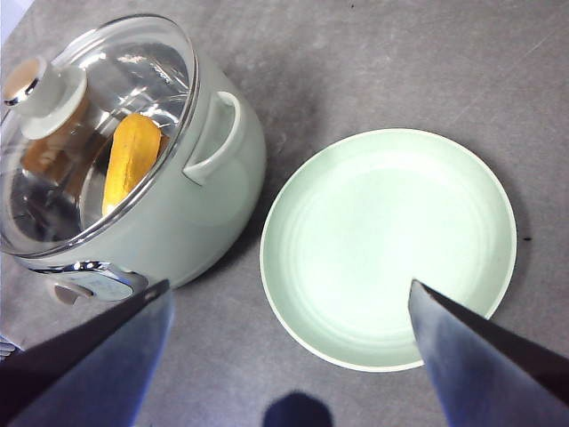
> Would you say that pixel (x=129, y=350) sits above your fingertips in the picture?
no
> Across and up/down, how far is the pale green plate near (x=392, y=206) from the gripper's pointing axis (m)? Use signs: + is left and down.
[-0.088, 0.049]
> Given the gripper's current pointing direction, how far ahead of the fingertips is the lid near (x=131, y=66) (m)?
0.336
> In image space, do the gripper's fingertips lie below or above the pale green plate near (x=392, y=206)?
below
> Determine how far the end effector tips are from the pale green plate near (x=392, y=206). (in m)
0.233
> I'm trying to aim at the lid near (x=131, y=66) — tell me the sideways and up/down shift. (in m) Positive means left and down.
[0.168, -0.062]
